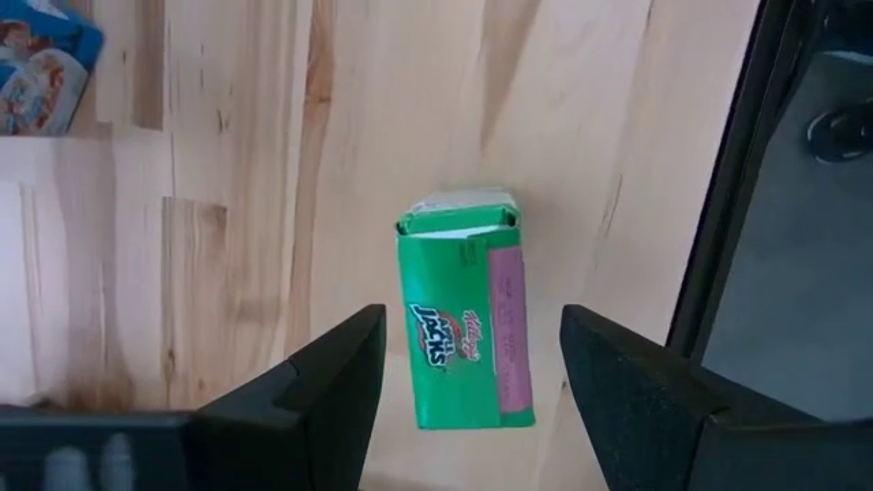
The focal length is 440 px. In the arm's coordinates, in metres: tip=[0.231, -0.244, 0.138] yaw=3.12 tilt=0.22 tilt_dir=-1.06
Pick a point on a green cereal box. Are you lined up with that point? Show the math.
Green cereal box: at (464, 321)
Going straight down, the gripper lands at: (482, 297)
Gap right in the picture ≈ -0.006 m
Gap up in the picture ≈ -0.007 m
Picture right, in the arm's axes = (cos(yaw), sin(yaw)) = (cos(3.12), sin(3.12)) = (-1.000, 0.022)
Picture up, in the arm's axes = (-sin(yaw), cos(yaw)) = (-0.022, -1.000)
Move = gap right * picture right + gap up * picture up = -0.006 * (-1.000, 0.022) + (-0.007) * (-0.022, -1.000) = (0.006, 0.007) m
Goal = tip + move = (0.231, -0.244) + (0.006, 0.007) = (0.237, -0.237) m
Distance to move = sqrt(0.006^2 + 0.007^2) = 0.009 m
Lined up (within 0.02 m)? 0.009 < 0.02, so yes
